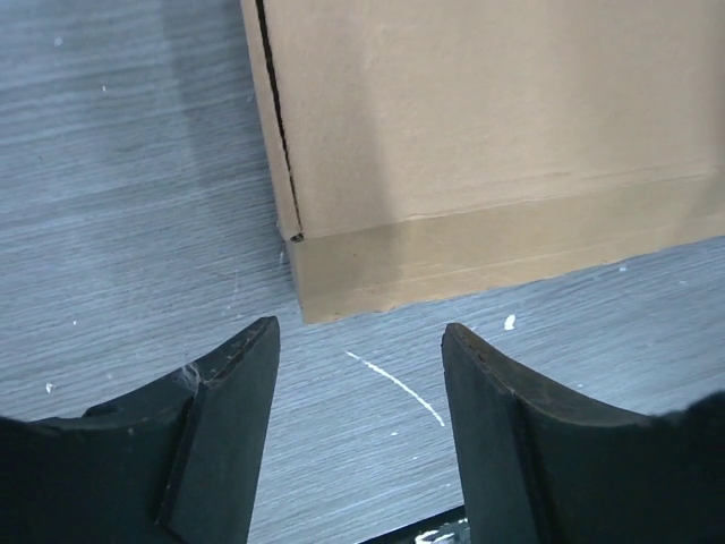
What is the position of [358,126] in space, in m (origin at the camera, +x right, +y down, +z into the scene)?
(-0.001, -0.050, 0.150)

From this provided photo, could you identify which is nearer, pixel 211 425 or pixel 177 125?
pixel 211 425

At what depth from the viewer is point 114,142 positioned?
0.615ft

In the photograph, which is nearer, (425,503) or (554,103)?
(554,103)

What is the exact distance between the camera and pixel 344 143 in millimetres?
150

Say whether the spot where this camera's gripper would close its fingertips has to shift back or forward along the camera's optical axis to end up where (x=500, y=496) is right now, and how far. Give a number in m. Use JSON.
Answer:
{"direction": "back", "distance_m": 0.067}

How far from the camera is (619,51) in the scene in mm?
167

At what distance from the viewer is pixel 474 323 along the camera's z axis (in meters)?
0.251

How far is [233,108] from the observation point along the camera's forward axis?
0.195 meters

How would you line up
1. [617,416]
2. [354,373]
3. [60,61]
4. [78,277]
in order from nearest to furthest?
[617,416], [60,61], [78,277], [354,373]

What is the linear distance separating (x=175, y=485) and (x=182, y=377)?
0.031 meters

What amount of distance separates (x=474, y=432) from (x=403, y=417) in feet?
0.531

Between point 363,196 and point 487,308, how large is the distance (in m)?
0.127

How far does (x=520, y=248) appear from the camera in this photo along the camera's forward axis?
0.583ft

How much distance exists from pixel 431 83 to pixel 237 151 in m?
0.094

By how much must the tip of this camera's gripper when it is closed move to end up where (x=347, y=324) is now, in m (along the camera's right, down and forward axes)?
(-0.006, 0.010, 0.084)

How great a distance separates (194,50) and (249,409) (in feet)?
0.513

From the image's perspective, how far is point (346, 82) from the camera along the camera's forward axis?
0.146 metres

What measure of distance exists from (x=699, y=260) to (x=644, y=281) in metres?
0.043

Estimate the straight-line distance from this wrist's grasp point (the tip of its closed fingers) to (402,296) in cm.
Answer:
2.9

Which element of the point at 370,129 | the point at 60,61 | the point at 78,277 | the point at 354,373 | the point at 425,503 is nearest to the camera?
the point at 370,129

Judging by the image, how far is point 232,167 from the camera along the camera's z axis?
0.660 ft

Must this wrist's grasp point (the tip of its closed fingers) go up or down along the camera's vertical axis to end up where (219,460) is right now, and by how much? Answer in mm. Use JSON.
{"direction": "down", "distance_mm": 19}

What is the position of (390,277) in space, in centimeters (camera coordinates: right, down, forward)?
(1.0, 0.1, 16.7)

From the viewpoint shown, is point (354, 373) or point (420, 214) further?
point (354, 373)

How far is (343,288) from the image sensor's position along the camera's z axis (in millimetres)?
164

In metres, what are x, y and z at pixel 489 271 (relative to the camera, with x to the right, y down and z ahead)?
(0.051, -0.001, 0.177)
